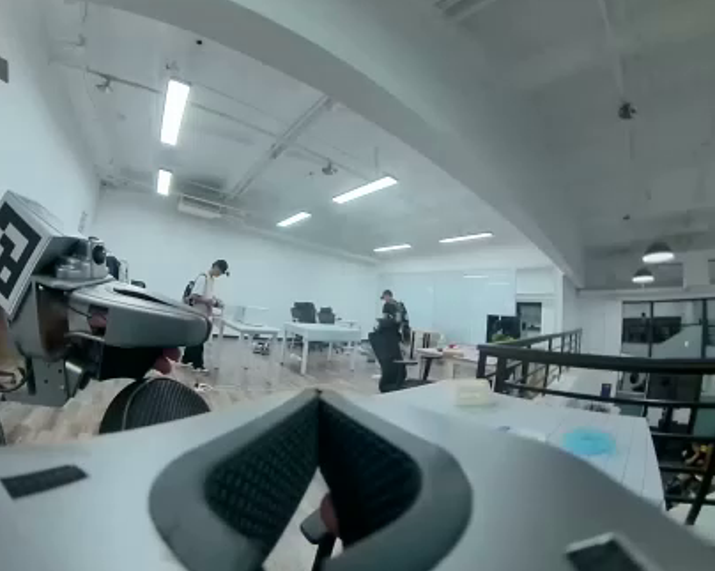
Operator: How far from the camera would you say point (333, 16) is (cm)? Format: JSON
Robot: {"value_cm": 86.6}
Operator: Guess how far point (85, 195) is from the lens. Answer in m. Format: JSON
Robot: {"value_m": 2.907}
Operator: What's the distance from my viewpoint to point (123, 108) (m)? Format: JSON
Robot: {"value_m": 2.050}
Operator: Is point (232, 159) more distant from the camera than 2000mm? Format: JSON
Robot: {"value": true}
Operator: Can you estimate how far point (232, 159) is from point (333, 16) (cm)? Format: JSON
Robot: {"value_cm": 342.1}
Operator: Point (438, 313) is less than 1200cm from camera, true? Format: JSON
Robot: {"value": true}
